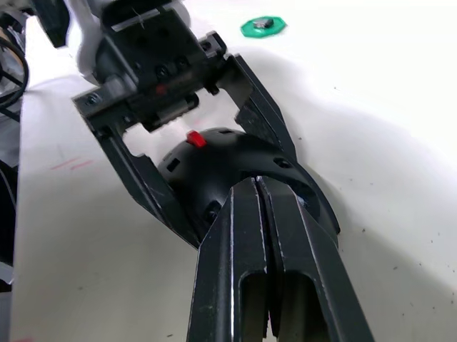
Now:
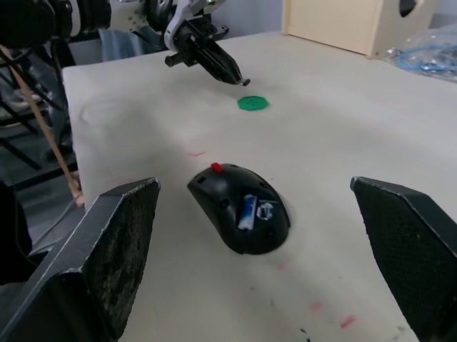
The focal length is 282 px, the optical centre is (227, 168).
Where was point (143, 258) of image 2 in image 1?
on the gripper
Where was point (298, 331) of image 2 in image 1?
out of view
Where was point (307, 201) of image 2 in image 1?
[363, 182]
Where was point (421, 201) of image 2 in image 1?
on the gripper
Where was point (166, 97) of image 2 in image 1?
hidden
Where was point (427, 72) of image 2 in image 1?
out of view
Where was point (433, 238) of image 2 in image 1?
on the gripper
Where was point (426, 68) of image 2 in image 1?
out of view
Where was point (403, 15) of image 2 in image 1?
out of view
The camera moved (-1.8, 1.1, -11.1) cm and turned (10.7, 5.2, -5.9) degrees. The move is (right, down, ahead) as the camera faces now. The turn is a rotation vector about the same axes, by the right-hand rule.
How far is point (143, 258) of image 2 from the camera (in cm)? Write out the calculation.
Same point in image 1: it moves with the camera, so can't triangulate
Estimated depth ≈ 8.5 cm
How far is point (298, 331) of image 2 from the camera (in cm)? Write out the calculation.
Same point in image 1: out of view, so can't triangulate
Estimated depth ≈ 17.1 cm
